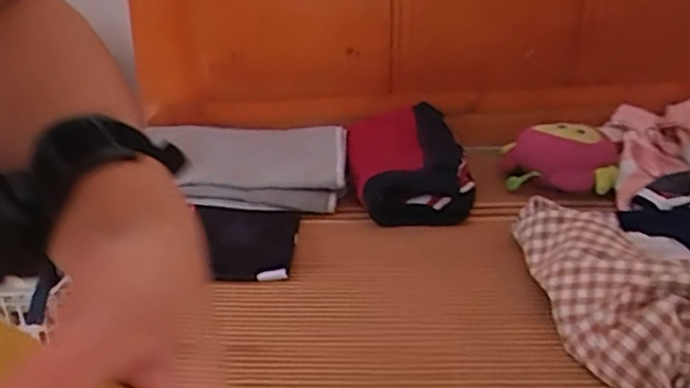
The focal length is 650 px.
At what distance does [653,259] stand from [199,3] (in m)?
0.866

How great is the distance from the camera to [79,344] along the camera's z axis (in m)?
0.175

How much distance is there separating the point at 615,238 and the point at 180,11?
81.8 cm

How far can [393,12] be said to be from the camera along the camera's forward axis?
1.126 metres

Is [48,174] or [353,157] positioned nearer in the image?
[48,174]

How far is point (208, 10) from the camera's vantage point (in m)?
1.174

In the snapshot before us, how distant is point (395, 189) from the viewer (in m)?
0.914

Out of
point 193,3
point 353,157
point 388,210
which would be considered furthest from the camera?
point 193,3

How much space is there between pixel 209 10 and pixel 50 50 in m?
0.912

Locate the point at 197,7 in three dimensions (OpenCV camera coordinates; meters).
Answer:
(-0.270, -0.340, 1.165)

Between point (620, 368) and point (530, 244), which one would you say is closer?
point (620, 368)

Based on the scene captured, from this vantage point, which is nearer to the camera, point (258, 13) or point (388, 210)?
point (388, 210)

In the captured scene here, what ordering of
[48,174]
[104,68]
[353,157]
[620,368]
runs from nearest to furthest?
[48,174] < [104,68] < [620,368] < [353,157]

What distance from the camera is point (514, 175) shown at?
103.9cm

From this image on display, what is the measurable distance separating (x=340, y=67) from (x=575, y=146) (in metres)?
0.419

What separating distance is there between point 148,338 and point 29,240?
98 millimetres

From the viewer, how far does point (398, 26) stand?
44.28 inches

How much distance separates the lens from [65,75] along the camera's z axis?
309 mm

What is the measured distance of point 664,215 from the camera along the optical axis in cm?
86.1

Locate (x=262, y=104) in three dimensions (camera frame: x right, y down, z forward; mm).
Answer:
(-149, -159, 1148)

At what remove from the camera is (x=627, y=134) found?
0.952m

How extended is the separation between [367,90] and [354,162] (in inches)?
6.48

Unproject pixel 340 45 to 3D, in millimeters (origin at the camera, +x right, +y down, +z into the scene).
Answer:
(-8, -260, 1135)
